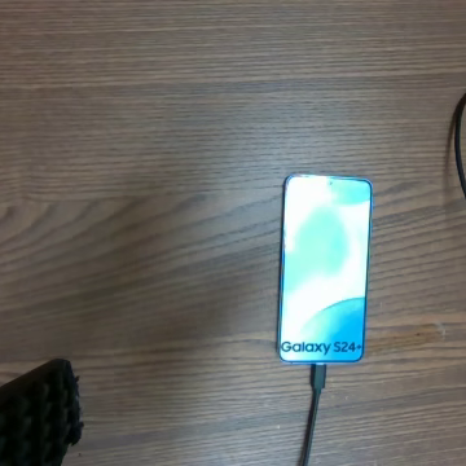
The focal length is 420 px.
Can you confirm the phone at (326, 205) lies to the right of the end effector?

yes

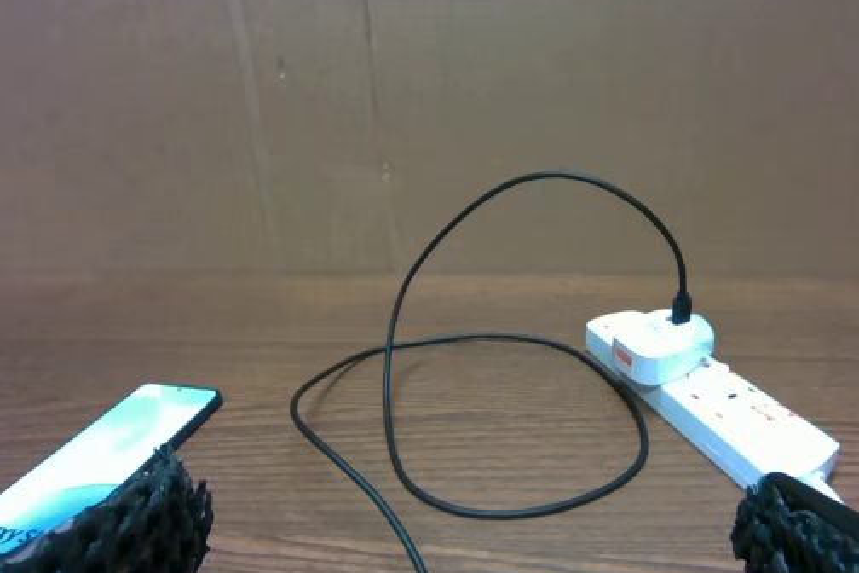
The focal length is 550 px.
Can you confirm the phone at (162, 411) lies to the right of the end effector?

no

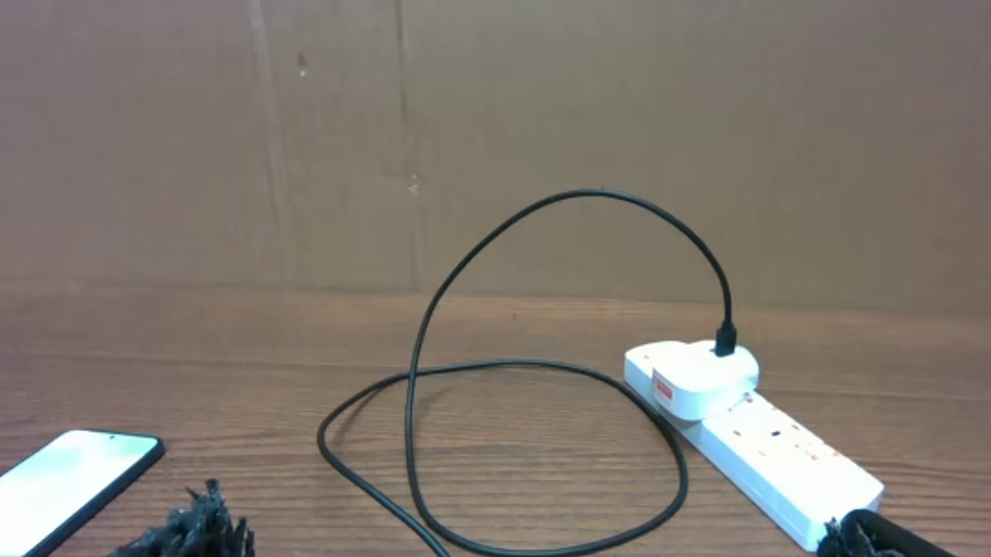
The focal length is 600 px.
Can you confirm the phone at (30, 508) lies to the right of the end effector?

no

